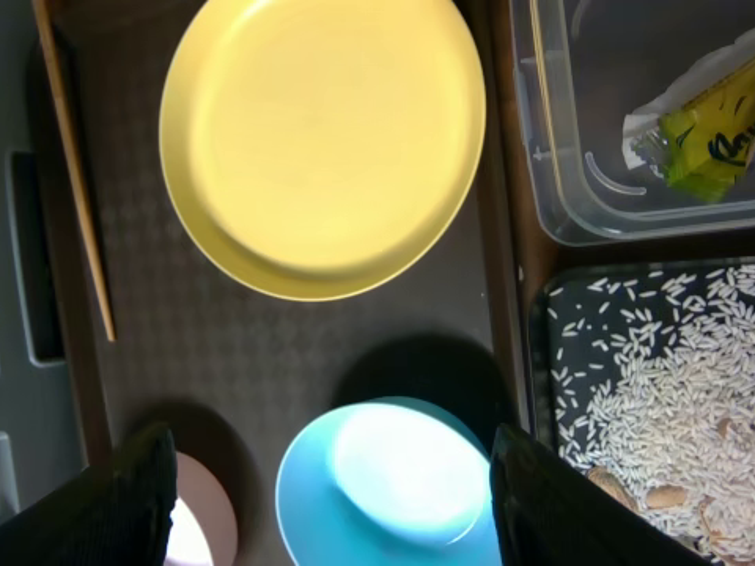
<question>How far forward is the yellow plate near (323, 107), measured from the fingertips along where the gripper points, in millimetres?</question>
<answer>225 mm.</answer>
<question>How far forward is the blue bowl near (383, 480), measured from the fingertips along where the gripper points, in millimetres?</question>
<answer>147 mm.</answer>
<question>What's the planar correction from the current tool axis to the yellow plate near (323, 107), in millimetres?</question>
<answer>Left 4 mm, then up 41 mm.</answer>
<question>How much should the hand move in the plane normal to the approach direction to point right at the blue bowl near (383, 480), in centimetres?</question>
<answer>Right 3.1 cm, then down 15.5 cm.</answer>
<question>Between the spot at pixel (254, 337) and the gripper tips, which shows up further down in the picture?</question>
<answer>The gripper tips.</answer>
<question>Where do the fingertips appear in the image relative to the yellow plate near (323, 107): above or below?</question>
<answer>Below.</answer>
